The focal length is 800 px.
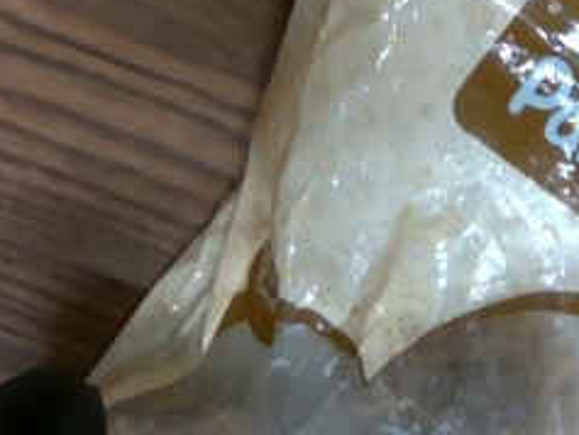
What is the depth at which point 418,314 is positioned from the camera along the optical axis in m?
0.149

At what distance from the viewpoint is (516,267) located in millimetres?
148

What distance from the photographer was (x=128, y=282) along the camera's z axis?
187 mm

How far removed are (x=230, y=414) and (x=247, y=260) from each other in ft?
0.098

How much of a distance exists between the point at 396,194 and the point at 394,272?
1.4 cm

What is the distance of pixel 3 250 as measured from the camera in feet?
0.622

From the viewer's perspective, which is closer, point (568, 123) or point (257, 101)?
point (568, 123)

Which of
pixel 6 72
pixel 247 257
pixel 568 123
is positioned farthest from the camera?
pixel 6 72

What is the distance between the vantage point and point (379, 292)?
0.486 feet

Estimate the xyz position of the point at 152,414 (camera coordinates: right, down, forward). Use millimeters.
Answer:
(-23, 35, 155)

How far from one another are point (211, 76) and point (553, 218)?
0.264ft

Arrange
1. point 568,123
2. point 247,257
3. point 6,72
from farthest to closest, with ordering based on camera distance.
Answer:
point 6,72 → point 247,257 → point 568,123

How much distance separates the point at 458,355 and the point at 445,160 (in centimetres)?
3.7

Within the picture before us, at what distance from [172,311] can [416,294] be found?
0.180 feet

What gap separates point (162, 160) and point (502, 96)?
0.255 ft

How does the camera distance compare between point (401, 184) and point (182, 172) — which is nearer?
point (401, 184)

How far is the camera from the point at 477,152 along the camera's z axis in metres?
0.144

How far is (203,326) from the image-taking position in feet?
0.543

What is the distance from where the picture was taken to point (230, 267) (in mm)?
166

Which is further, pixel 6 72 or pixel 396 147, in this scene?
pixel 6 72

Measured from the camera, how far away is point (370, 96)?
0.144 meters

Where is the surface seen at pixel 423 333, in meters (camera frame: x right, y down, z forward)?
(0.025, 0.022, 0.149)

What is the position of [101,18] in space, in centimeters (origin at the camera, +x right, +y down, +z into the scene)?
(-4.0, -4.3, 18.0)
